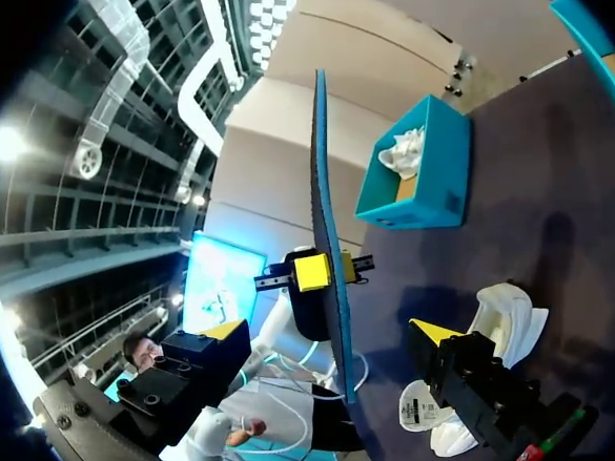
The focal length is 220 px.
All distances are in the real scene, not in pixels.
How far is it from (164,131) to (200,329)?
537.2 cm

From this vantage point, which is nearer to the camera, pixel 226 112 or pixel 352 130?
pixel 352 130

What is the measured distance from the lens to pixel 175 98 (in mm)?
4037

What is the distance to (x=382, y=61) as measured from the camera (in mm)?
1583

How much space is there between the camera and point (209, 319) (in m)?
1.745

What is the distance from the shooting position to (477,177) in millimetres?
369

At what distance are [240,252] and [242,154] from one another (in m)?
0.800

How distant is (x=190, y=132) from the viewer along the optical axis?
209.44 inches

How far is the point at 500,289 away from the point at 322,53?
2274 mm

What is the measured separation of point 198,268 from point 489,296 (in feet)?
6.203

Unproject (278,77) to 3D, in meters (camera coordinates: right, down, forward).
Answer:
(-0.330, -1.528, 1.813)

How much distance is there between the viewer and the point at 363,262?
245 mm

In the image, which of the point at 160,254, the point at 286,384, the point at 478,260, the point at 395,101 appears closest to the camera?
the point at 478,260

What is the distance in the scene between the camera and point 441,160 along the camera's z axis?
15.33 inches

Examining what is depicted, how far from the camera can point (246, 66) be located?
5.043 m

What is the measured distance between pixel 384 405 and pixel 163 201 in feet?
23.187

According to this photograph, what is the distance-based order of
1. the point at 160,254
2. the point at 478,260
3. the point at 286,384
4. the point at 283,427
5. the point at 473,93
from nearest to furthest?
the point at 478,260 < the point at 283,427 < the point at 286,384 < the point at 473,93 < the point at 160,254

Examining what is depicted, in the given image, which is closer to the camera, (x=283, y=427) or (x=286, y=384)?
(x=283, y=427)

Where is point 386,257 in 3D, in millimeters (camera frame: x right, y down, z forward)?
(264, 91, 707)

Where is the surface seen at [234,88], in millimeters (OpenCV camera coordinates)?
(-2259, -4237, 5395)

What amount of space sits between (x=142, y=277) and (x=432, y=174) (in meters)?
7.092

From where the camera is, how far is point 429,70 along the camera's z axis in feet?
5.084

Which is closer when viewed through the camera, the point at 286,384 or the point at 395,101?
the point at 286,384
